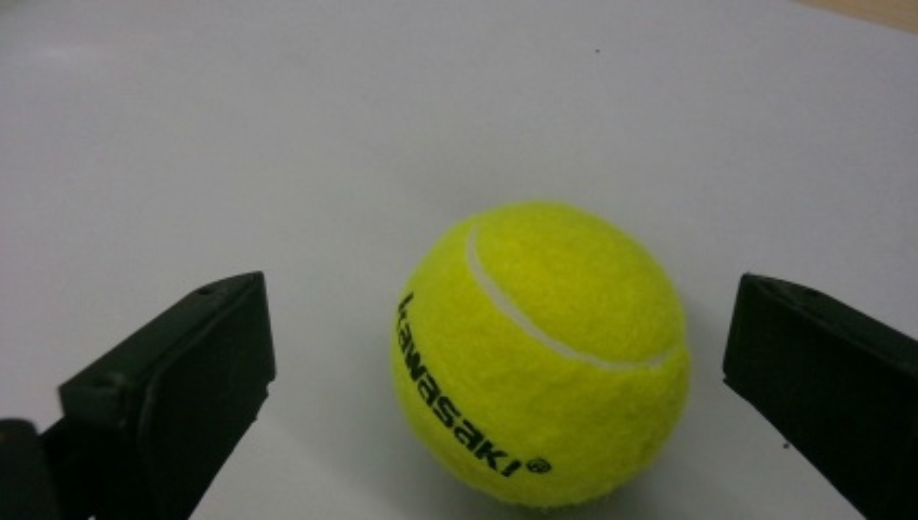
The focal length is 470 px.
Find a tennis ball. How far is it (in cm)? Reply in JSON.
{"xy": [540, 352], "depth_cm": 8.5}
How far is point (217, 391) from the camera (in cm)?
7.0
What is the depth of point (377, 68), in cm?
21.3
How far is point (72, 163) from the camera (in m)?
0.200
